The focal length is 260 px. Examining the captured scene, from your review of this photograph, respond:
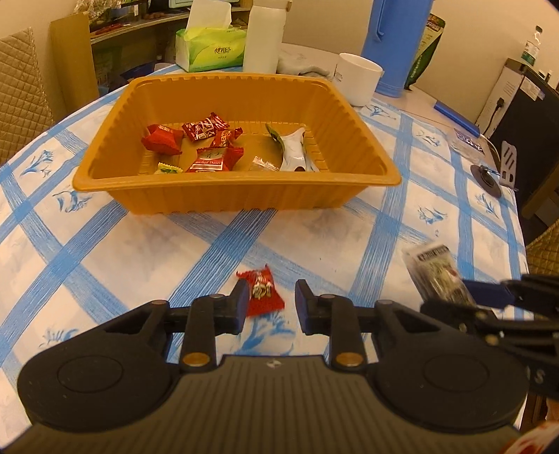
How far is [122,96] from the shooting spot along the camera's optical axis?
235mm

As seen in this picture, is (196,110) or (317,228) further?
(196,110)

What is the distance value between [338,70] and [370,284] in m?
0.375

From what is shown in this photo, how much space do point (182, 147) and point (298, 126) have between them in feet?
0.538

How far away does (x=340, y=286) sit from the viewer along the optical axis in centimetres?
21.5

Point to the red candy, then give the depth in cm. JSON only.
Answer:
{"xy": [260, 291], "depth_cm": 18.3}

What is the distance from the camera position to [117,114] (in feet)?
0.692

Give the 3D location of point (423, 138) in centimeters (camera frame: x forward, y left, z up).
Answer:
(42.3, -27.4, 16.6)

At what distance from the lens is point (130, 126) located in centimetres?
24.2

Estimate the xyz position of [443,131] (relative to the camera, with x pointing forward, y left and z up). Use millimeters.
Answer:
(467, -362, 206)

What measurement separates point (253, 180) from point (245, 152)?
13.2cm

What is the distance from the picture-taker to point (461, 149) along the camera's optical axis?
42.0 centimetres

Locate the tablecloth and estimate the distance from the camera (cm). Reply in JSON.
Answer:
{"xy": [122, 251], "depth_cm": 19.7}

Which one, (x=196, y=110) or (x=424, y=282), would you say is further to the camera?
(x=196, y=110)

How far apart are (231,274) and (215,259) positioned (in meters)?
0.018

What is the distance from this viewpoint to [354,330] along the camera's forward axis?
7.5 cm

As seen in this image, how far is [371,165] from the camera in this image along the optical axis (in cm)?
23.9

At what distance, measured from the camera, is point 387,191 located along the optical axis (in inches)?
11.86
